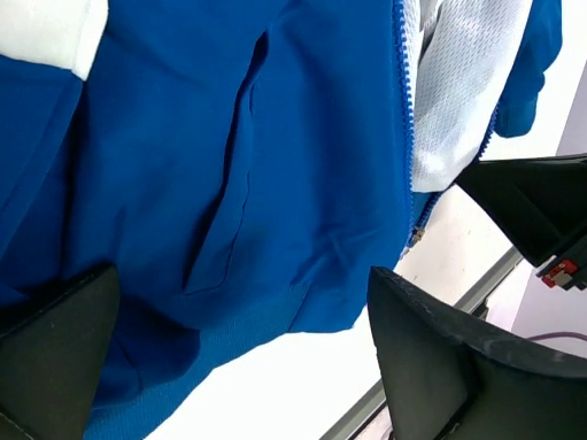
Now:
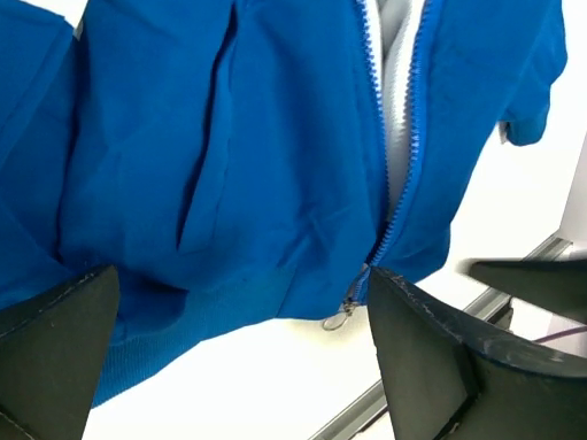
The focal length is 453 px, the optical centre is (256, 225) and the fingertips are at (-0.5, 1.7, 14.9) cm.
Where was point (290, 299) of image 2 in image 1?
[303, 315]
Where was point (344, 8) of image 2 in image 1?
[386, 14]
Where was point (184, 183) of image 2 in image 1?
[195, 222]
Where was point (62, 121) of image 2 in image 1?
[57, 177]
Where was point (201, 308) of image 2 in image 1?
[212, 336]
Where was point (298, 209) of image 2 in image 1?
[316, 228]
